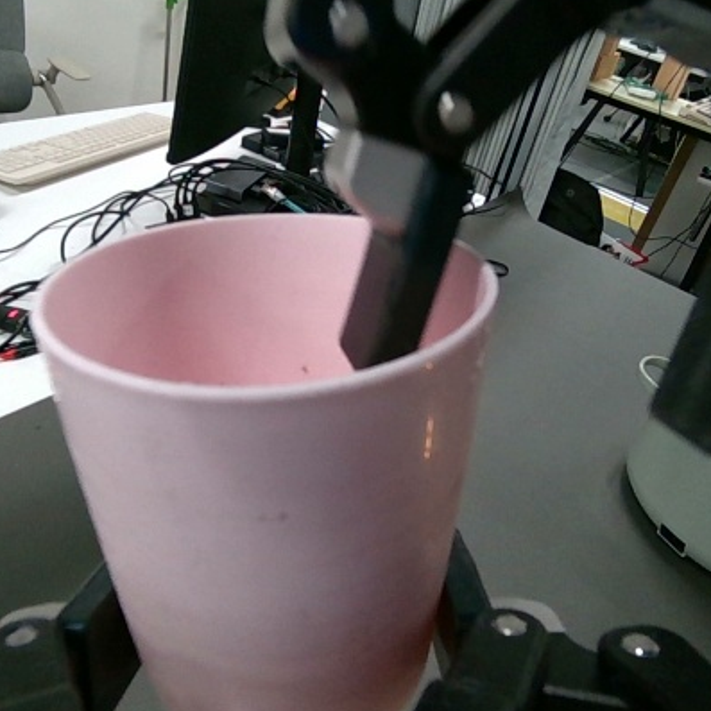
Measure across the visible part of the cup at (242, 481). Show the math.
Physical size ≈ 5.6 cm
Opposite edges: (81, 481), (462, 481)
Size in pixels = 462 − 81 = 381 px
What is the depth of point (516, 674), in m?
0.10
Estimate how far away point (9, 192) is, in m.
1.04
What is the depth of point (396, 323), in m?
0.12
